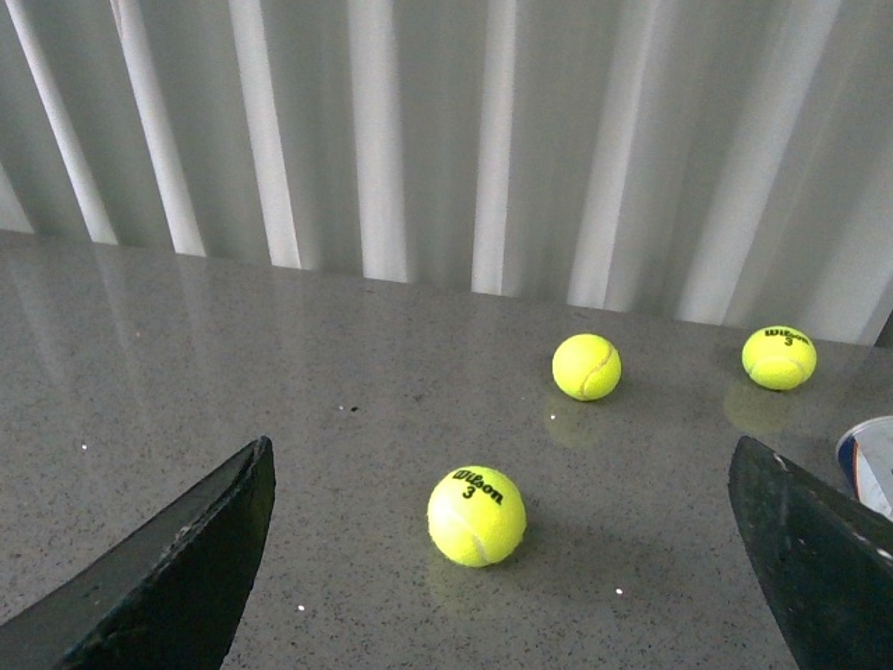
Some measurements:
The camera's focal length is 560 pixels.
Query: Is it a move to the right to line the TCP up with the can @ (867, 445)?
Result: Yes
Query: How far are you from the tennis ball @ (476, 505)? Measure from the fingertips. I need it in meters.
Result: 0.273 m
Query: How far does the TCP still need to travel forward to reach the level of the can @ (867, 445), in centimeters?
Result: 23.1 cm
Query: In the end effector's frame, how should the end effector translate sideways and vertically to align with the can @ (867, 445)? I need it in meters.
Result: Right 0.296 m, down 0.194 m
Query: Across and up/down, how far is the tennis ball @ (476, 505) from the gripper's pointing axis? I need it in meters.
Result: Right 0.011 m, down 0.202 m
